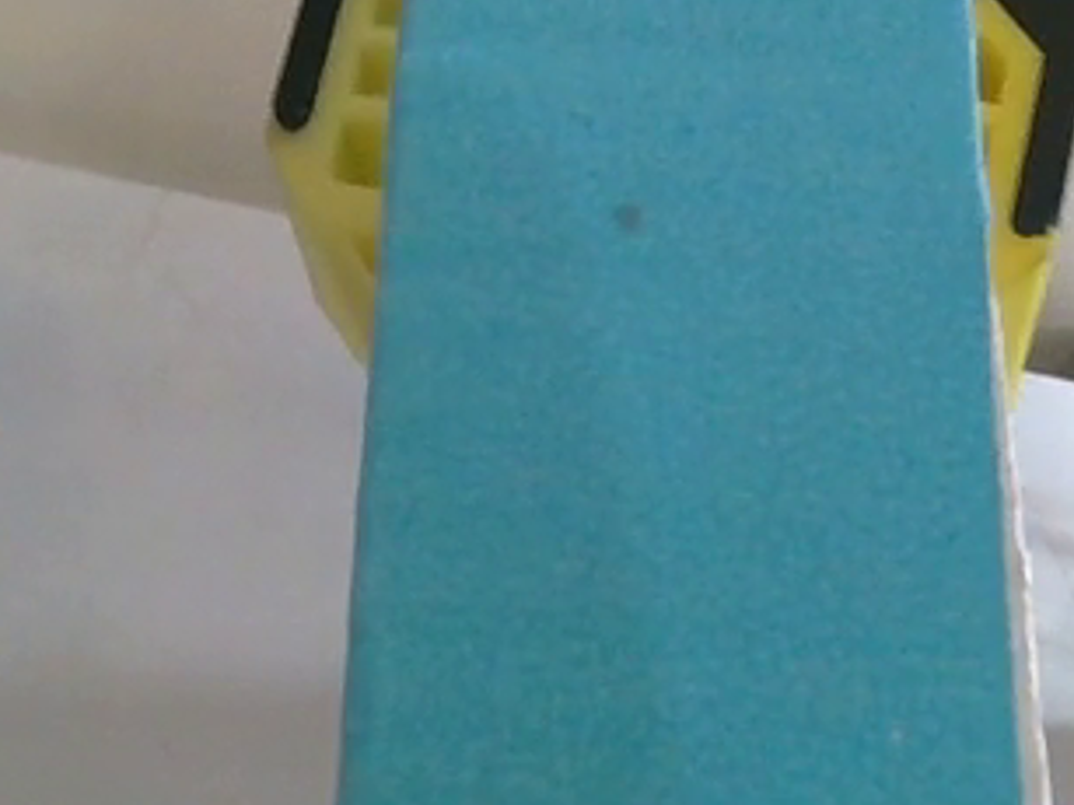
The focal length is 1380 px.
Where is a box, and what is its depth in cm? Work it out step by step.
Position in the image: (690, 442)
Edge pixels: (369, 402), (995, 402)
Size in the image = 995 - 369 = 626 px
Real size ≈ 2.8 cm
Depth = focal length × real size / size in the image = 1380 × 2.8 / 626 = 6.2 cm
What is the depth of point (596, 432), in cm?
6.1
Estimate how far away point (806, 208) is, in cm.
6.5
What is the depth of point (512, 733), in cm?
5.6
